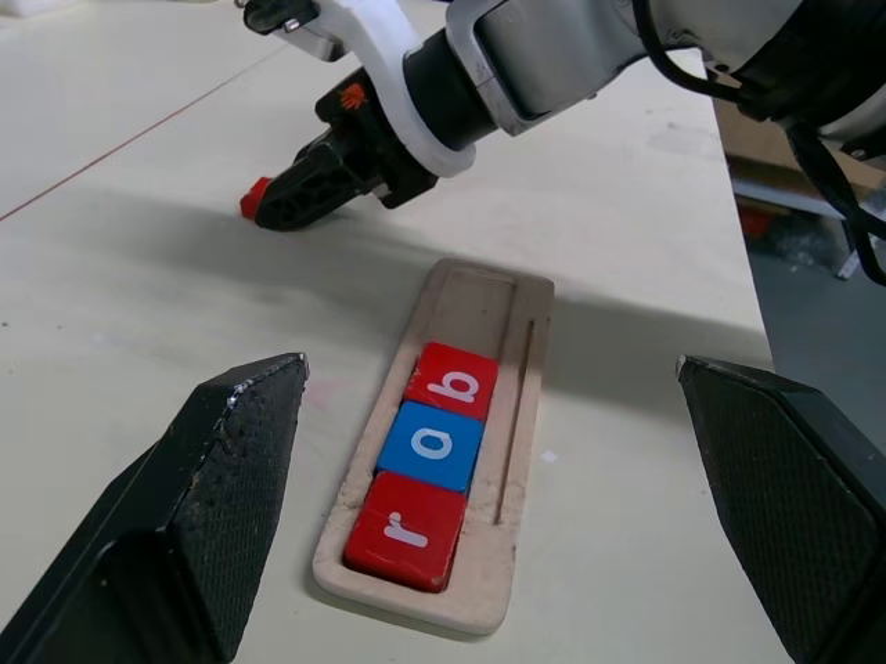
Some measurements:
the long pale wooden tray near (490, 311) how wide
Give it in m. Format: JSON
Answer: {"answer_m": 0.061}
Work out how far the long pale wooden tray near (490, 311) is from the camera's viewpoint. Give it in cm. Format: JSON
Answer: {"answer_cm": 25.8}
